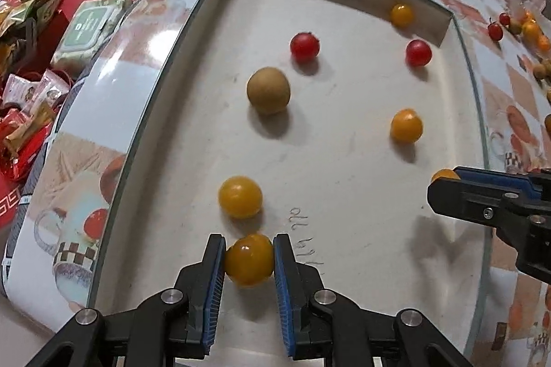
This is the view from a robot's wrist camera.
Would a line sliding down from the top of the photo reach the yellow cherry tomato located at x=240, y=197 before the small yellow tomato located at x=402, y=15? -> No.
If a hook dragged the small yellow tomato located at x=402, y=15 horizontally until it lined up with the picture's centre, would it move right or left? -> Left.
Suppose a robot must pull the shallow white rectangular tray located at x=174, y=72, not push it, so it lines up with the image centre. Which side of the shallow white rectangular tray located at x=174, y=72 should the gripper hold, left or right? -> Right.
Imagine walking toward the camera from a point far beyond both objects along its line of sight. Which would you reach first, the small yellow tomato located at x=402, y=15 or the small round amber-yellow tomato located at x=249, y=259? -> The small yellow tomato.
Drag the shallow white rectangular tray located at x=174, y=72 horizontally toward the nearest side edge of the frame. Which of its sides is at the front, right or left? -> Left.
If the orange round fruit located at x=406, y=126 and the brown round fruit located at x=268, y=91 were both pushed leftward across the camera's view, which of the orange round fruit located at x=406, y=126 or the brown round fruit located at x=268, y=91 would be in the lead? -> The brown round fruit.
